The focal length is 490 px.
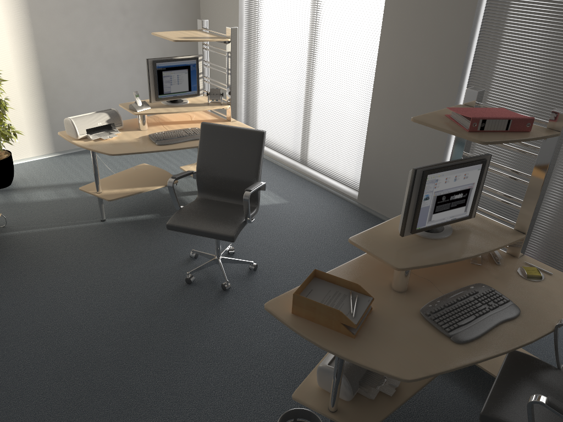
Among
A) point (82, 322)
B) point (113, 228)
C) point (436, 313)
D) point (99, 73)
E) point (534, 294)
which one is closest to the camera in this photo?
point (436, 313)

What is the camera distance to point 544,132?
2350mm

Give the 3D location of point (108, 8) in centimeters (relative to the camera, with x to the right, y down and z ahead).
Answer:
(-186, -218, 525)

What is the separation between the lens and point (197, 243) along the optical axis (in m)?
4.04

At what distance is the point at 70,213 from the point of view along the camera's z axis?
4.37 m

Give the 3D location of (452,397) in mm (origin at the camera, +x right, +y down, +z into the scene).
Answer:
(969, 1059, 2767)

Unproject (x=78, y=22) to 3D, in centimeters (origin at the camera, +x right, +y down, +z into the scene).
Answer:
(-213, -197, 511)

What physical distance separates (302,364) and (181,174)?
4.96 ft

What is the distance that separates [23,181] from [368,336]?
4147mm

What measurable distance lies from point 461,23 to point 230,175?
198 cm

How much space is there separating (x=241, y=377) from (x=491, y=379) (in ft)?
4.86

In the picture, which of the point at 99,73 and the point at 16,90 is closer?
the point at 16,90

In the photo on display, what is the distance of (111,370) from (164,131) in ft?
6.91

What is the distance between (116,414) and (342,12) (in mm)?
3651

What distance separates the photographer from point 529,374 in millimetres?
2217

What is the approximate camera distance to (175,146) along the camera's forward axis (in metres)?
3.95

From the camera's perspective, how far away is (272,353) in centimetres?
300

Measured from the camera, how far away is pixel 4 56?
4795mm

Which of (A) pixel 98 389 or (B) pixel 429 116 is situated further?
(A) pixel 98 389

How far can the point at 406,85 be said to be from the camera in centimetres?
399

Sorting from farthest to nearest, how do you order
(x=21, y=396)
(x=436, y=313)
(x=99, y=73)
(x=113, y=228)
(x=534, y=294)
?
(x=99, y=73) > (x=113, y=228) > (x=21, y=396) > (x=534, y=294) > (x=436, y=313)

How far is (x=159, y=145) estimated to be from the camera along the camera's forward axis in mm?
3942

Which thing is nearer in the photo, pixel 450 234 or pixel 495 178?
pixel 450 234
